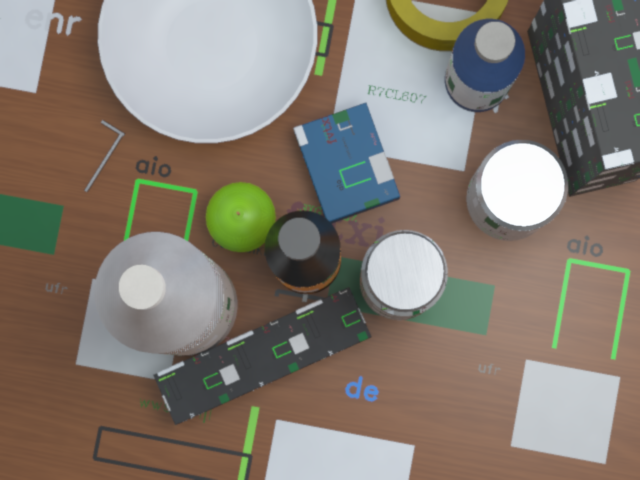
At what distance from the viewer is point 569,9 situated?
118.9 centimetres

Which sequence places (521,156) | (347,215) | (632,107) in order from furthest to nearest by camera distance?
1. (347,215)
2. (521,156)
3. (632,107)

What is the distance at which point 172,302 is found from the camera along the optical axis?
1.087 metres

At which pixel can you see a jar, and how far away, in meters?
[403, 275], 1.222 meters

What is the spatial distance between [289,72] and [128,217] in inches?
7.48

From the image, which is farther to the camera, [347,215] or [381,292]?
[347,215]

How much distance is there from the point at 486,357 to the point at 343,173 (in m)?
0.202

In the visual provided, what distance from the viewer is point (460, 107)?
1.374 meters

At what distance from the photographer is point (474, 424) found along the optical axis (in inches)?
53.25

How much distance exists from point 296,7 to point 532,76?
0.216 m

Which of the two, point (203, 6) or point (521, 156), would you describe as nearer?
point (521, 156)

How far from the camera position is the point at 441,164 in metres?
1.371

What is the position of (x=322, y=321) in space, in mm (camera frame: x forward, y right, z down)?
(1326, 2, 69)

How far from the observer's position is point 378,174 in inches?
52.93

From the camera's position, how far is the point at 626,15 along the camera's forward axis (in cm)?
118.8

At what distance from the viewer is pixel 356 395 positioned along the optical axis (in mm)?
1356

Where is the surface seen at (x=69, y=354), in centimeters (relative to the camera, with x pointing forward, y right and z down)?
(136.3, -21.8, 10.0)

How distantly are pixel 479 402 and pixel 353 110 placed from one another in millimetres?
275
